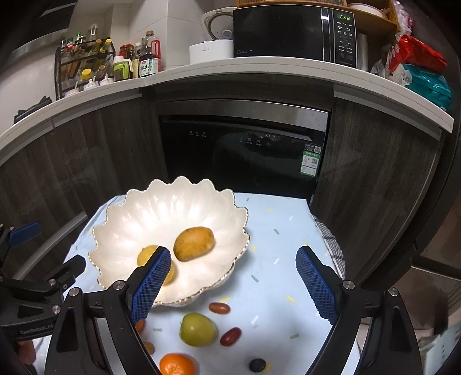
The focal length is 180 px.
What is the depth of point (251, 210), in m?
0.40
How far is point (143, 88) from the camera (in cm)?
52.1
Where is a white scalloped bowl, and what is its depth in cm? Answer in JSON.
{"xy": [151, 216], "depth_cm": 35.6}
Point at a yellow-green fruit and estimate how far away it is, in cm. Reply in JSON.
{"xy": [197, 331], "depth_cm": 16.2}
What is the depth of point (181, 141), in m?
0.61
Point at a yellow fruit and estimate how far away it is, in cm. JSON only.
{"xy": [196, 241], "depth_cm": 28.3}
